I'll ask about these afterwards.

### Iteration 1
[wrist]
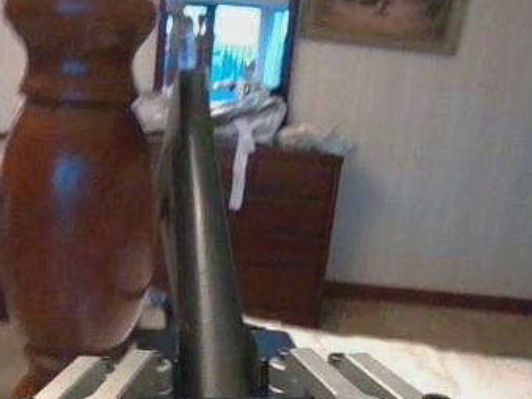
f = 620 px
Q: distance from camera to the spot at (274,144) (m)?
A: 3.00 metres.

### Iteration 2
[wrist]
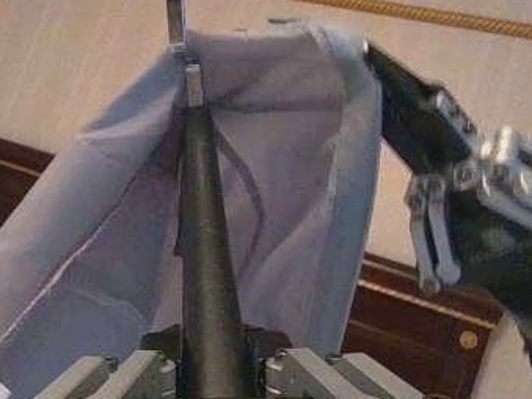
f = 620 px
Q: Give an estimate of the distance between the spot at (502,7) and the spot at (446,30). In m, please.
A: 0.17 metres.
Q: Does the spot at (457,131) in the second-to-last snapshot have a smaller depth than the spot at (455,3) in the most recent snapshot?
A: No.
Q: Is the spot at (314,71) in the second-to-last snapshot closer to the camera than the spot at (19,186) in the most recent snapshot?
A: No.
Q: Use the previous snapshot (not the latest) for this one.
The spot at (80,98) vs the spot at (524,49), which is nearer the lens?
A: The spot at (80,98).
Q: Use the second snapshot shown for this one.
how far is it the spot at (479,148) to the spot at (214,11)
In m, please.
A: 2.08 metres.
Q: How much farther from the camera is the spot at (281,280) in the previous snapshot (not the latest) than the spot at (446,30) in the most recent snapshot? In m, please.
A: 1.04 metres.
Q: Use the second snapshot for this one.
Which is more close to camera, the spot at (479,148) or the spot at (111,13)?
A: The spot at (479,148).
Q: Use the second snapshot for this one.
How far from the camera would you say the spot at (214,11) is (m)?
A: 2.22 metres.
